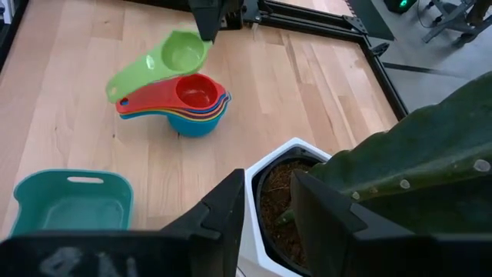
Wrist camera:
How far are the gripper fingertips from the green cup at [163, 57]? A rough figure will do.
23 cm
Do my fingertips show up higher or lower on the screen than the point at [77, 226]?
higher
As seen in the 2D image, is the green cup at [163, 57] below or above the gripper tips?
above
